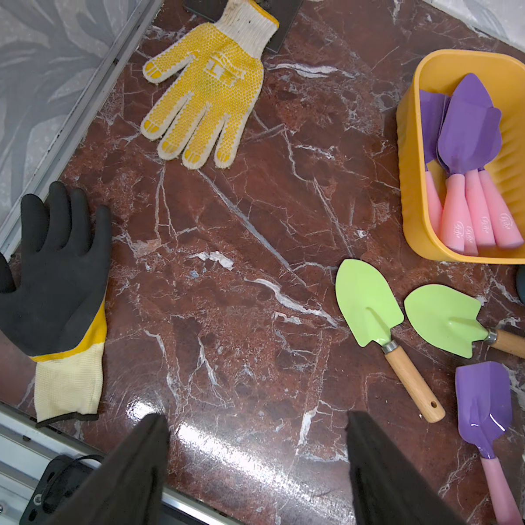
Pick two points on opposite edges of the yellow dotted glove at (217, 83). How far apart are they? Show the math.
Physical span ≈ 14.5 cm
Edges: (152, 58), (256, 98)
Apparent span = √((256 − 152)² + (98 − 58)²) = 111 px
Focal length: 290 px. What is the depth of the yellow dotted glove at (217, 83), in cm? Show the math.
Depth = focal length × physical span / apparent span = 290 × 14.5 / 111 = 37.9 cm
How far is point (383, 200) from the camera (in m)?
0.393
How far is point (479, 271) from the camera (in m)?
0.391
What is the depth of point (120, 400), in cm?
33.1
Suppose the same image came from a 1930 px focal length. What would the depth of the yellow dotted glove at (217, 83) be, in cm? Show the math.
Depth = focal length × physical span / apparent span = 1930 × 14.5 / 111 = 252.1 cm
